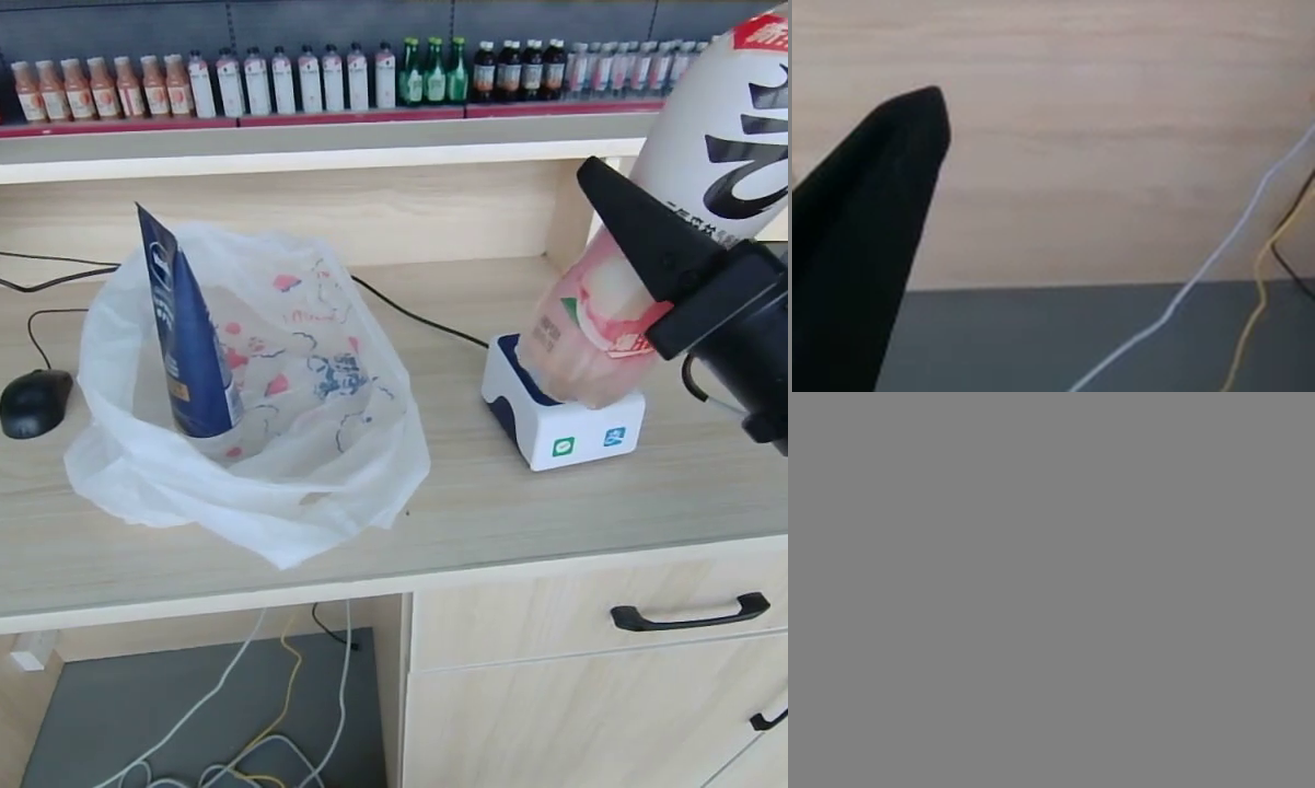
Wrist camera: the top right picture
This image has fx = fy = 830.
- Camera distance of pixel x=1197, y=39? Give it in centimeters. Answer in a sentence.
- The range from the camera to pixel x=1197, y=39 is 96.2 centimeters.
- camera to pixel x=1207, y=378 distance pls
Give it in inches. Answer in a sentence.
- From the lens, pixel x=1207, y=378 is about 48.0 inches away.
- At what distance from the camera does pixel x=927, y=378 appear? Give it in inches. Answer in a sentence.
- The z-distance from the camera to pixel x=927, y=378 is 50.1 inches.
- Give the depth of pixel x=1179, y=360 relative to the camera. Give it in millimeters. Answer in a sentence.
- Measured from the camera, pixel x=1179, y=360 is 1239 millimeters away.
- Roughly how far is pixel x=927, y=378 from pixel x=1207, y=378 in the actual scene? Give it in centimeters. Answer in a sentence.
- The Euclidean distance from pixel x=927, y=378 to pixel x=1207, y=378 measures 40.8 centimeters.
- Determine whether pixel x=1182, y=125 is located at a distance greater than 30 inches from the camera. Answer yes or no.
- Yes
